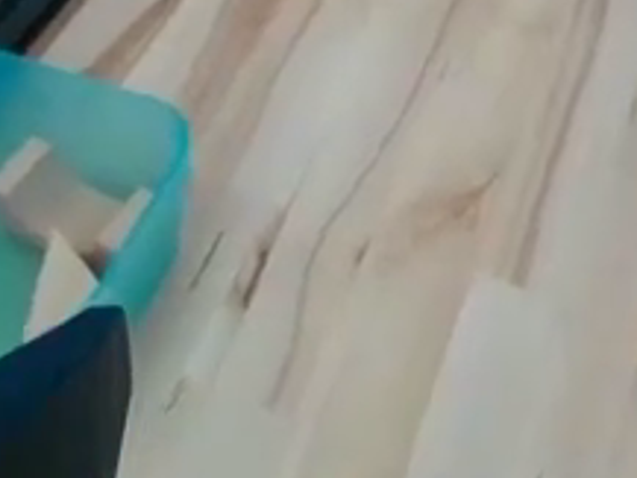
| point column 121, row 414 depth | 4 in |
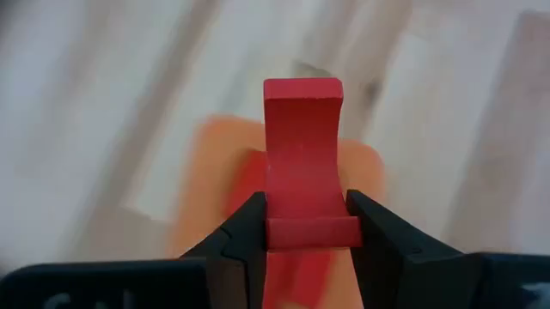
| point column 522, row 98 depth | 9 in |
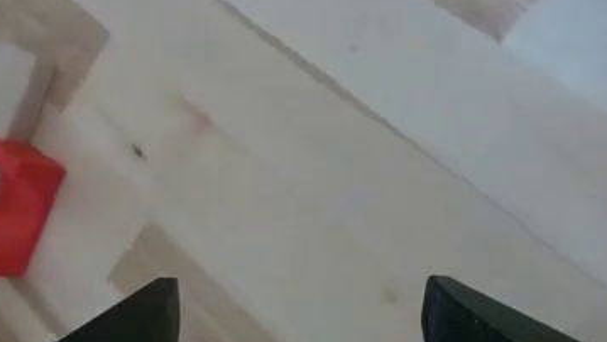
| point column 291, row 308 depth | 8 in |
